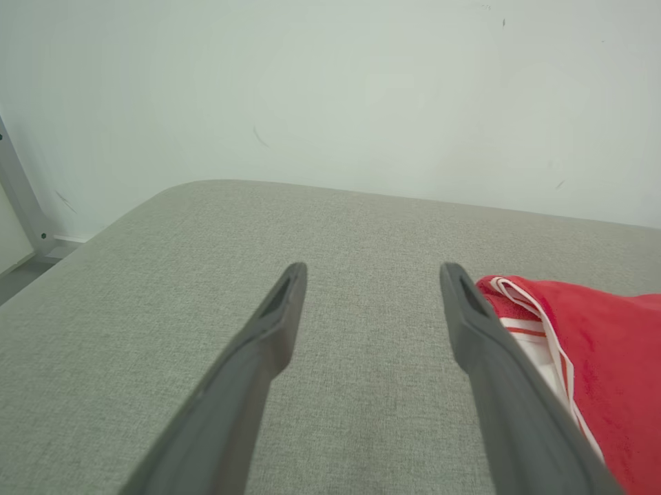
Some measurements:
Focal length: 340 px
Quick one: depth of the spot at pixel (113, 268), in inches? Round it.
Roughly 13 inches.
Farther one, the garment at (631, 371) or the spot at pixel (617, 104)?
the spot at pixel (617, 104)
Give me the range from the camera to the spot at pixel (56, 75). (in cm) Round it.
63 centimeters or so.
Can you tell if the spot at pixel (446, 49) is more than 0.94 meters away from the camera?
No.
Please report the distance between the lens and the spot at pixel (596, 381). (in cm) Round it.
It's about 19 centimeters away.
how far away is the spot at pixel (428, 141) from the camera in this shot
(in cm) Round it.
The spot at pixel (428, 141) sits about 57 centimeters away.
